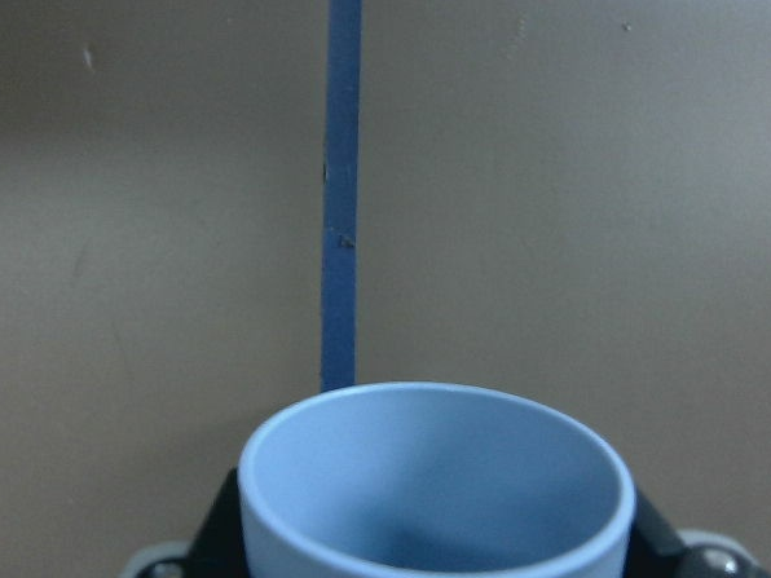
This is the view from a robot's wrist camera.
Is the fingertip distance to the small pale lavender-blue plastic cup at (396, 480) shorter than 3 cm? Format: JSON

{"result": true}

